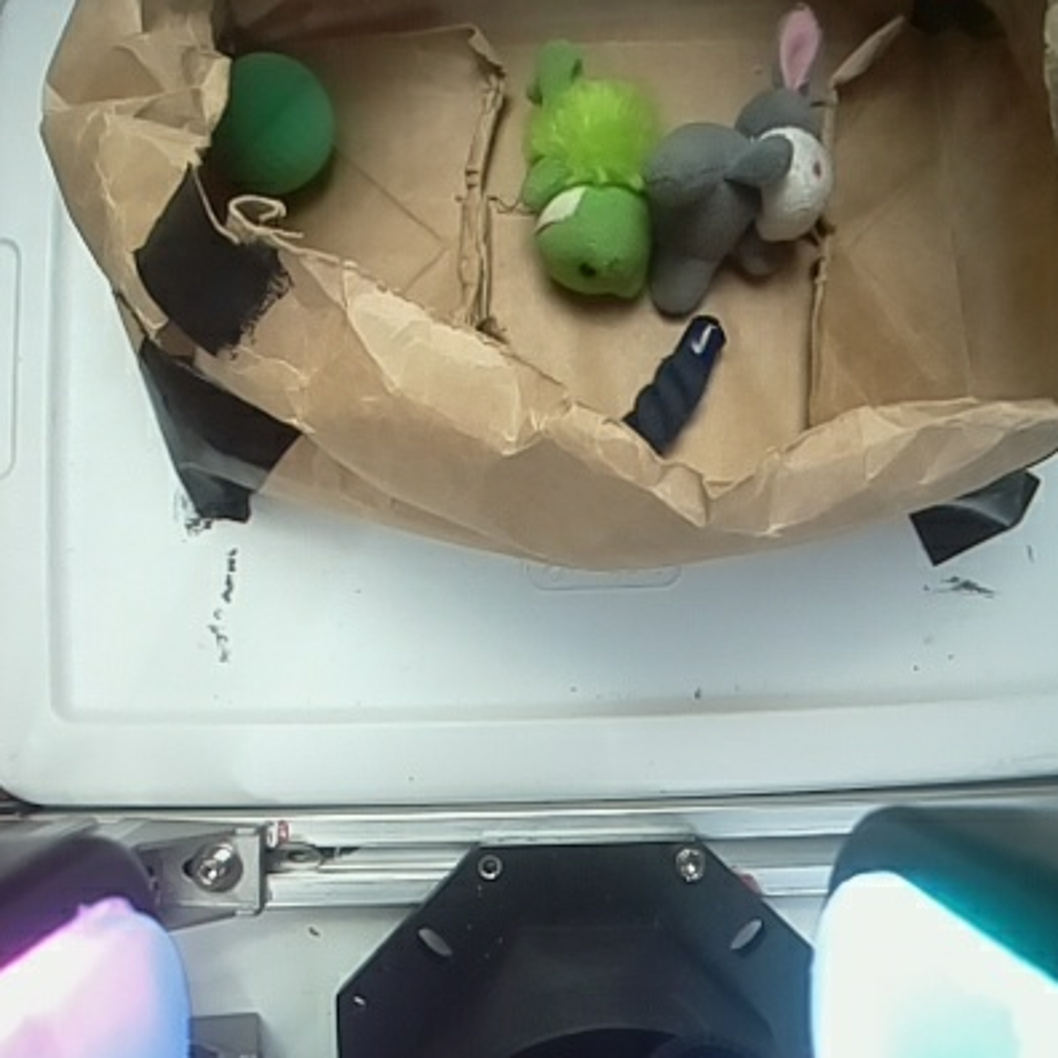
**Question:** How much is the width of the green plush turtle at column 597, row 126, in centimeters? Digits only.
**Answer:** 3.3

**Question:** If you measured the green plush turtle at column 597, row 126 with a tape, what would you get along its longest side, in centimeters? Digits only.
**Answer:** 5.9

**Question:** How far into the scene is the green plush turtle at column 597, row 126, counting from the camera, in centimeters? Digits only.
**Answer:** 24.6

